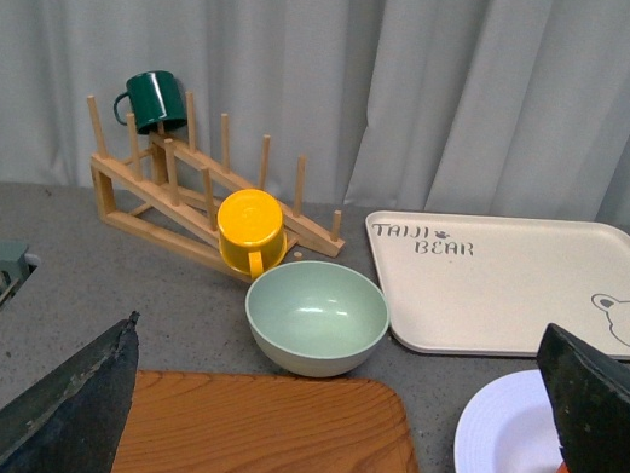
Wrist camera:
Query: Point (x=177, y=283) — depth (centimetres)?
Result: 56.3
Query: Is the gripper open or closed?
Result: Open
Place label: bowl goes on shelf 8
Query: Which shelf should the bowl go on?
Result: Shelf 8
Query: Depth reading at point (x=51, y=169) (centimetres)?
Result: 73.6
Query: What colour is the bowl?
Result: Pale green
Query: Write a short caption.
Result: A tabletop with a wooden rack of mugs, a bowl, a tray, a plate and a wooden board.
